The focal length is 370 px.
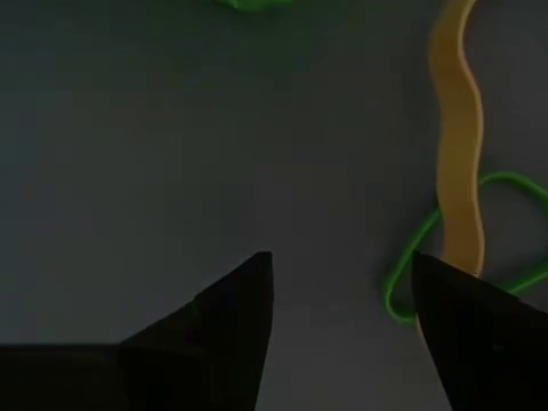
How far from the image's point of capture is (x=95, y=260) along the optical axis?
127mm

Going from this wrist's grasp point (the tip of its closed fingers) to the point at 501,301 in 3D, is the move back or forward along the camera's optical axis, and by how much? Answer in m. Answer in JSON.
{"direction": "back", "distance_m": 0.038}

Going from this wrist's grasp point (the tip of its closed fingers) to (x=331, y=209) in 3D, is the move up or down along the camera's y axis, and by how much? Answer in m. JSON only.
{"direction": "up", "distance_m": 0.019}

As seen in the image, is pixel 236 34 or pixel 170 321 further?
pixel 236 34

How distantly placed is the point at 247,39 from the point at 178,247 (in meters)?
0.069

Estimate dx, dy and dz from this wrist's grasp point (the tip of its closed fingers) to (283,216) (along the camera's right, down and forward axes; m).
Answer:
(-0.018, -0.016, 0.015)

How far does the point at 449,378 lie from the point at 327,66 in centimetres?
9.3

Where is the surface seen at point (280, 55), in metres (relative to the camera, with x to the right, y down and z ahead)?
(0.002, -0.046, 0.115)

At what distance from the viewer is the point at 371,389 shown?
133 mm

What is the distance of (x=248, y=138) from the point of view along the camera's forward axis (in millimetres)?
119

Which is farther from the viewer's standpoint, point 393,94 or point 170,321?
point 393,94

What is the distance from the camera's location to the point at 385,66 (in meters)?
0.115

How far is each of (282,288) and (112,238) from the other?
5.8 cm

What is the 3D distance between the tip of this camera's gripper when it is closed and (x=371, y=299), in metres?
0.027

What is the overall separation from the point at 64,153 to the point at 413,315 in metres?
0.128

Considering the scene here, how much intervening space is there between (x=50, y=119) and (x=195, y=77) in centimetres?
4.6

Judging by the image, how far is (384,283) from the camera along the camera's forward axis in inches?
4.98

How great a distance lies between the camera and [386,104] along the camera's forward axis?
0.382ft

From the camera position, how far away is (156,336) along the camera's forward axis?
0.063 m

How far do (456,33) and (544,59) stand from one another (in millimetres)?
36

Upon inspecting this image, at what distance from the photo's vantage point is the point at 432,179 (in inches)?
4.73

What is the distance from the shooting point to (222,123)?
0.119 meters

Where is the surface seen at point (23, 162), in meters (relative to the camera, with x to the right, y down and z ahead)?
(-0.077, -0.013, 0.122)

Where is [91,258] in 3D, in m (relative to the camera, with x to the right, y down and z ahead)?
(-0.059, 0.017, 0.126)

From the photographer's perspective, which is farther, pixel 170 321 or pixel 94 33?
pixel 94 33
